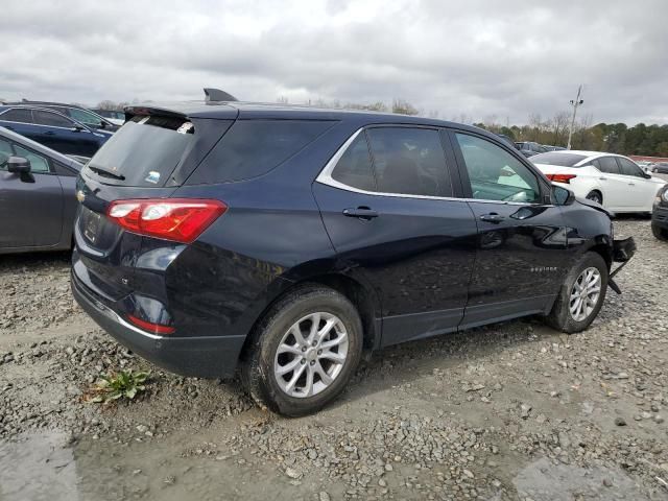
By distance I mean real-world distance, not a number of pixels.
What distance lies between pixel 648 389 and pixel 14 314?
15.9 feet

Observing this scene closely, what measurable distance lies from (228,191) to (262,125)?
0.48 metres

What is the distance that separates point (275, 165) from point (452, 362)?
2.10m

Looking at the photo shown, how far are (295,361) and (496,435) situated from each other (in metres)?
1.25

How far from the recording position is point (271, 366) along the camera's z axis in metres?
2.92

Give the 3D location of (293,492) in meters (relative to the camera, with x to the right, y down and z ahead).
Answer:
(-0.19, 1.15, 2.56)

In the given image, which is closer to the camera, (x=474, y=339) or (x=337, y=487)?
(x=337, y=487)

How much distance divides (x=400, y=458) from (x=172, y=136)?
2103 mm

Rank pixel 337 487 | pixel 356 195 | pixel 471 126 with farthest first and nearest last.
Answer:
pixel 471 126, pixel 356 195, pixel 337 487

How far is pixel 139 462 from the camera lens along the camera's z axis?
8.80 feet

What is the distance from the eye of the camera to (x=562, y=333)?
4.78 metres

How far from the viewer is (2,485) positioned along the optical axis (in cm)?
245

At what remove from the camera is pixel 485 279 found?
3.83m

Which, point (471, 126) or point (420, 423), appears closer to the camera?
point (420, 423)

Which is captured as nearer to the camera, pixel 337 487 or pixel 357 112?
pixel 337 487

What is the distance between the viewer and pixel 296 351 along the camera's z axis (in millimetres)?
3010

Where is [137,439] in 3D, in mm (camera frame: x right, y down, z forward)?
(-1045, 1006, 2865)

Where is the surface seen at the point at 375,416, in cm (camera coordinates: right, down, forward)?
(25, 100, 323)

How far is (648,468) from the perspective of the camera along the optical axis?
9.62 feet

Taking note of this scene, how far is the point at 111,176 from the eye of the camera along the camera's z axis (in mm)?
2992

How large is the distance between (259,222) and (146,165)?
2.26 feet

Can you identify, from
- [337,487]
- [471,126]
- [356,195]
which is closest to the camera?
[337,487]

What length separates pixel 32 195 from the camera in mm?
5250
